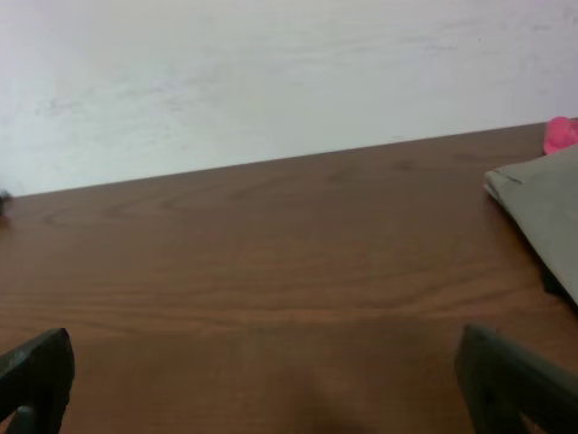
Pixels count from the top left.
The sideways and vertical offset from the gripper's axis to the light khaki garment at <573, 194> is 27.2 cm to the right and 5.3 cm down.
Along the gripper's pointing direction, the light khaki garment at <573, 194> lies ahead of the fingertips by 24.6 cm.
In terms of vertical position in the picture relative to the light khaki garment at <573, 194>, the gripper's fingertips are further down.
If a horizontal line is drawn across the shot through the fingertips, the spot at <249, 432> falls below it.
